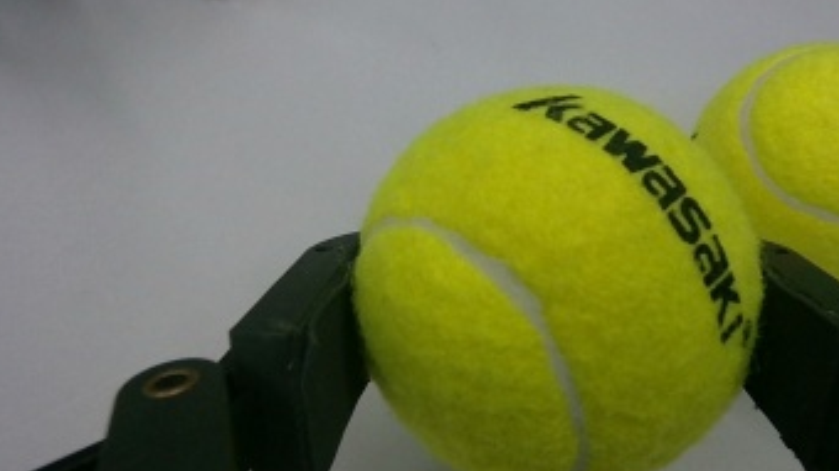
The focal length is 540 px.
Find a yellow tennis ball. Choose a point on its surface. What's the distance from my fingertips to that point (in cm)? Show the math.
Where the fingertips would meet: at (542, 267), depth ≈ 11.2 cm
Yellow tennis ball: at (561, 279), depth ≈ 6.5 cm
Forward = object depth - fingertip depth = 6.5 - 11.2 = -4.7 cm
Right of the fingertips ≈ -0.1 cm
Down from the fingertips ≈ -0.1 cm
Distance = √(forward² + right² + down²) = √((-4.7)² + (-0.1)² + (-0.1)²) = 4.7 cm
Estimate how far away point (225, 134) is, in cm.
18.2
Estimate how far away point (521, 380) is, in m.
0.068
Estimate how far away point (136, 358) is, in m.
0.140
